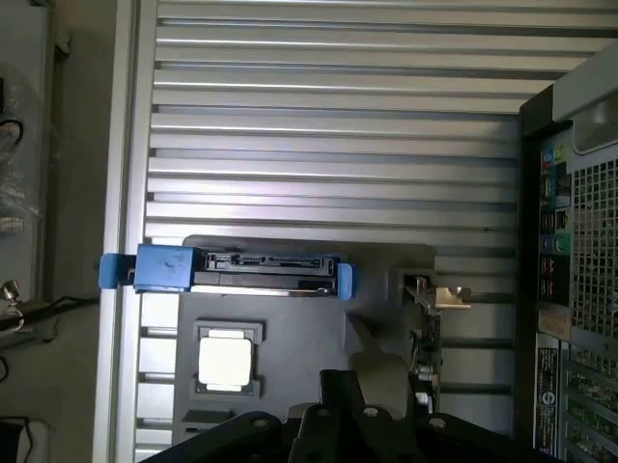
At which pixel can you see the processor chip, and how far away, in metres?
[228,363], 0.307 metres

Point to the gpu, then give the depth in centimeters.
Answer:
(424, 337), 27.1 centimeters

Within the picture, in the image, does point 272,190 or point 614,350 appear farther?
point 272,190

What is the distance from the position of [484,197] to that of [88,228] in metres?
1.201

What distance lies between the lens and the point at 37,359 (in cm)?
116.8

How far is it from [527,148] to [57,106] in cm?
138.5

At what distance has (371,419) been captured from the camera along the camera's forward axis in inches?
3.89

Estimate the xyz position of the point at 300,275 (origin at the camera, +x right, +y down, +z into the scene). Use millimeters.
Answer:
(-3, 18, 176)

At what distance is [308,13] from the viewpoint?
1.129ft

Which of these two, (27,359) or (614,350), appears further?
(27,359)

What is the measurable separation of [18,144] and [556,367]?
1294 mm

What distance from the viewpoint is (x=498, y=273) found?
32.8 centimetres

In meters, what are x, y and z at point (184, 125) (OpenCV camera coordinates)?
(-0.111, -0.100, 0.343)

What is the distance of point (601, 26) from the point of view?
0.335m

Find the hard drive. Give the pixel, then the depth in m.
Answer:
[255,271], 0.177 m

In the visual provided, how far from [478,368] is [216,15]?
15.51 inches

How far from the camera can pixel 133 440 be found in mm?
329

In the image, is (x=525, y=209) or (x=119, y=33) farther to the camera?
(x=119, y=33)

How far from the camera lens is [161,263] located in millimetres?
172

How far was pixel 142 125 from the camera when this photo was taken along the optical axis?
344mm
